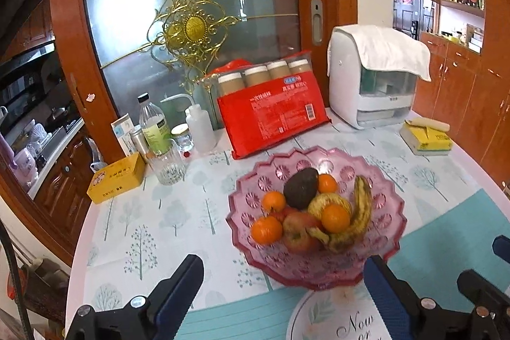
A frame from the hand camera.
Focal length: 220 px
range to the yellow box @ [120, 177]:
449 millimetres
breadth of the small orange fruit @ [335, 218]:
42 millimetres
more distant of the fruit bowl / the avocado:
the avocado
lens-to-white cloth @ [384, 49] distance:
391 millimetres
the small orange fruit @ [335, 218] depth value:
290 millimetres
